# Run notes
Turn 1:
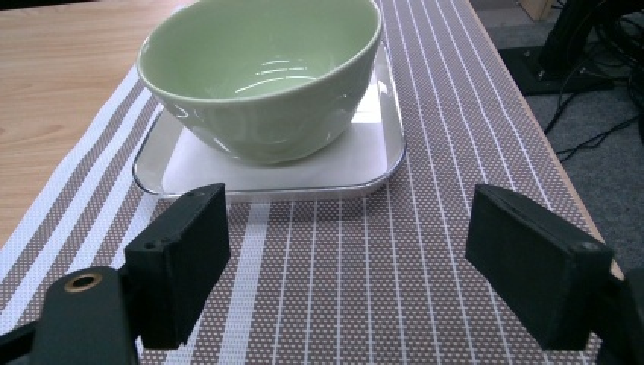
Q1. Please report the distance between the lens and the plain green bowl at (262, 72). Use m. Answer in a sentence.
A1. It's about 0.231 meters away.

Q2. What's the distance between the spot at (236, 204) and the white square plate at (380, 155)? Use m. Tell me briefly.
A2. Looks like 0.086 meters.

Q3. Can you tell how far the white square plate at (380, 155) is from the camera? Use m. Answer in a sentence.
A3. I'd estimate 0.190 meters.

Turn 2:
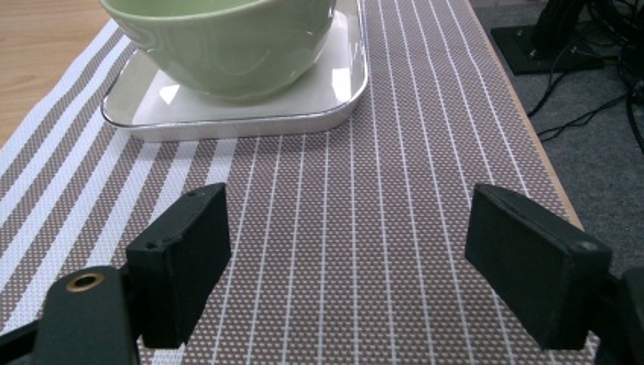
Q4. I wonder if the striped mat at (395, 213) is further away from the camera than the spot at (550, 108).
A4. no

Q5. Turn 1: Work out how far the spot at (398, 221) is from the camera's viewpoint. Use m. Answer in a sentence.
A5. Its depth is about 0.165 meters.

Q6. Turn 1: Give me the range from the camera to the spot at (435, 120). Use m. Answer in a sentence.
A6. It's about 0.208 meters away.

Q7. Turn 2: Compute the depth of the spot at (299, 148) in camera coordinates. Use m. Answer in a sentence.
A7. It's about 0.176 meters away.

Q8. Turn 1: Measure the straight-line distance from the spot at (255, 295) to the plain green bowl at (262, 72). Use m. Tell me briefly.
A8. Roughly 0.152 meters in a straight line.

